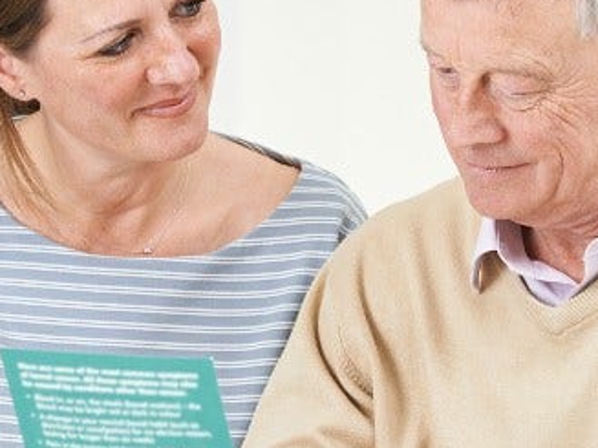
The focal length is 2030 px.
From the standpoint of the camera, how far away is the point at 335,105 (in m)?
4.05

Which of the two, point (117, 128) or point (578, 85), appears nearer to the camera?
point (578, 85)

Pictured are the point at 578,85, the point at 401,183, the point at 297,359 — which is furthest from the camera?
the point at 401,183

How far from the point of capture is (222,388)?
85.4 inches

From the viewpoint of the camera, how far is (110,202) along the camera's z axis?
90.4 inches

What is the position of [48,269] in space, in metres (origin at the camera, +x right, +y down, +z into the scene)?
(-0.28, 0.05, 2.24)

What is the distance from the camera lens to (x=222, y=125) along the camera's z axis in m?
4.29

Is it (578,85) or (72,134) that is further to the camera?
(72,134)

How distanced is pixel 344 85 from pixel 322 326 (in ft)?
6.61

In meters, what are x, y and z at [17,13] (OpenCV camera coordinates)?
(-0.30, -0.22, 2.17)

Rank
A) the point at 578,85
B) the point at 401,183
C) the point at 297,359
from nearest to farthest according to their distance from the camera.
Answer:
1. the point at 578,85
2. the point at 297,359
3. the point at 401,183

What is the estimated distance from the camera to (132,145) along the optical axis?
2176 mm

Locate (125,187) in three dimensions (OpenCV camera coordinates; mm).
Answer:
(-195, -41, 2285)

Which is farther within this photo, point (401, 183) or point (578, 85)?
point (401, 183)

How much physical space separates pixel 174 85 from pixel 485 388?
49 centimetres

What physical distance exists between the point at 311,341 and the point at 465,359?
0.67 feet

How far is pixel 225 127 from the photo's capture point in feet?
14.1

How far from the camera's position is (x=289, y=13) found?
414cm

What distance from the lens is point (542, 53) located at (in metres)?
1.69

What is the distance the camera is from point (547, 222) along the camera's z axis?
1.81 m

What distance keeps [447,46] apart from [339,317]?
1.30 feet

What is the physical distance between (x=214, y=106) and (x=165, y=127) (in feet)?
6.98

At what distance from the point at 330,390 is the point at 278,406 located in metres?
0.06
